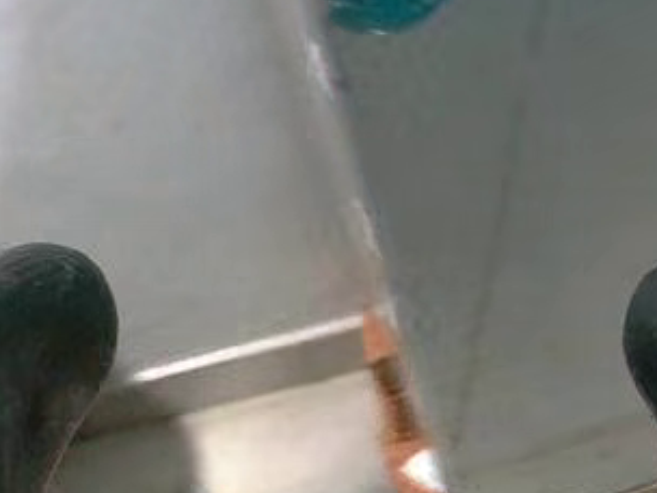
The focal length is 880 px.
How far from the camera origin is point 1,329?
7.7cm

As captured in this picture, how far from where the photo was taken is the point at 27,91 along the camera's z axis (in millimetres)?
1010

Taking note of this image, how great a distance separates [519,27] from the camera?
1.638 ft

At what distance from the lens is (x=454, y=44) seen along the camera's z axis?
0.498 metres

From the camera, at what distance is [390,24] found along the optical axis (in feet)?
1.591

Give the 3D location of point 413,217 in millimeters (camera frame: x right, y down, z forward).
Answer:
(53, -18, 557)

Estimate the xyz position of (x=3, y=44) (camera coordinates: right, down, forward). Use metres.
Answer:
(-0.365, -0.227, 0.976)

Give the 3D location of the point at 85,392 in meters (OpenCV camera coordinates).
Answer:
(-0.027, 0.016, 0.098)

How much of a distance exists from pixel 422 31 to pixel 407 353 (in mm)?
239

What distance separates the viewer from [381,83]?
0.504 m

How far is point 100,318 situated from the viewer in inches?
3.85

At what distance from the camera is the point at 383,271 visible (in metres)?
0.587

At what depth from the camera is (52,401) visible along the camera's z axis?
8.8cm
